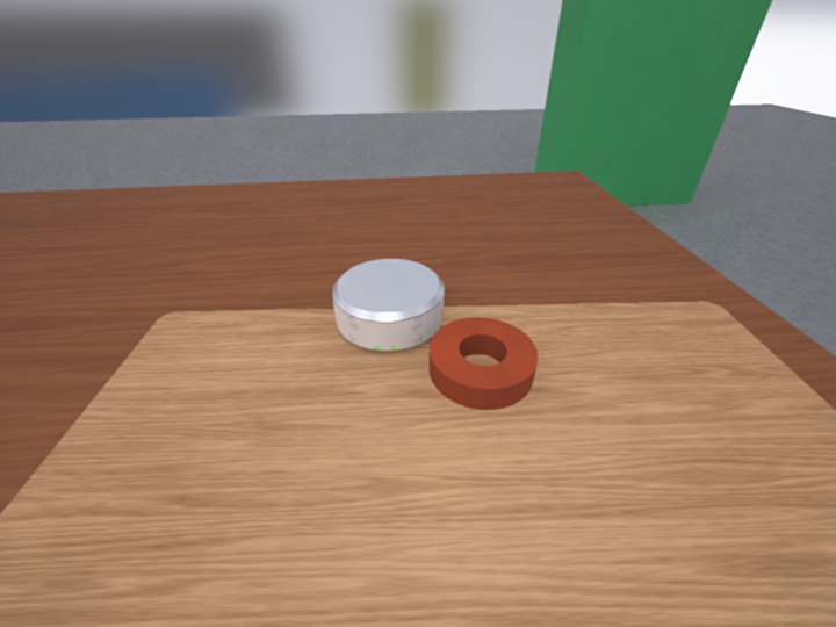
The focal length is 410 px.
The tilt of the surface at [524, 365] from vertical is 90°.
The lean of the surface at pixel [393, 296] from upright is 90°.
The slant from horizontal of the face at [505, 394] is 90°.
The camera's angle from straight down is 54°.
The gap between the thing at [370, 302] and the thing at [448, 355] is 0.9 cm.
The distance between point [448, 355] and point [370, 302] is 6.8 cm.
